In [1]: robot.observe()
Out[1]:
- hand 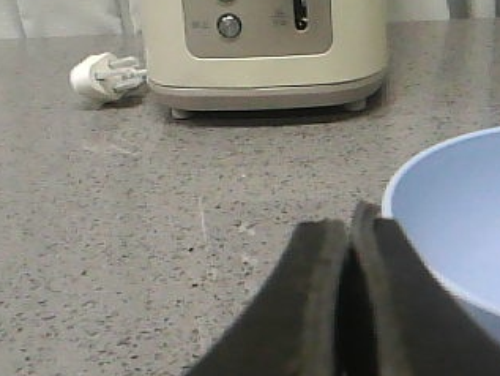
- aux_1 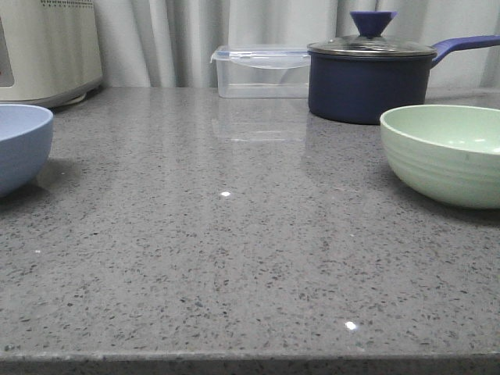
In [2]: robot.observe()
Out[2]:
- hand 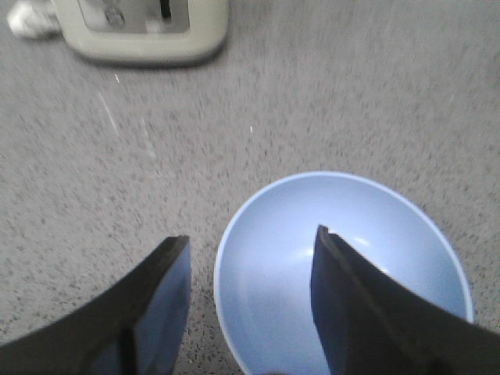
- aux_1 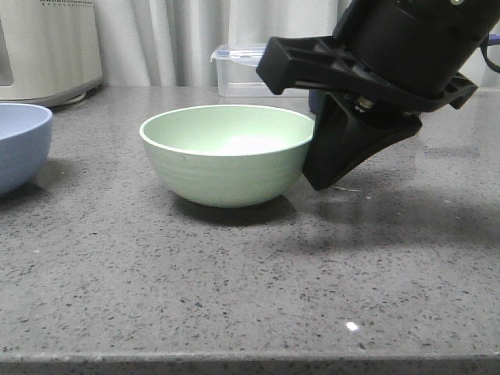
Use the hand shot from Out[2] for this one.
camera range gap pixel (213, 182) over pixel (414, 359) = 23.2 centimetres
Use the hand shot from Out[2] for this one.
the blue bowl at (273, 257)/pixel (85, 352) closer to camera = pixel (85, 352)
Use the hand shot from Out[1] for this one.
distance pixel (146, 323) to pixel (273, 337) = 21.7 centimetres
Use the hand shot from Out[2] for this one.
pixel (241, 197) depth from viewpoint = 29.0 centimetres
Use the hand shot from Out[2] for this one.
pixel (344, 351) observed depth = 9.4 centimetres
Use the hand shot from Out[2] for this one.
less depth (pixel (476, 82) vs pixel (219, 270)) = pixel (219, 270)
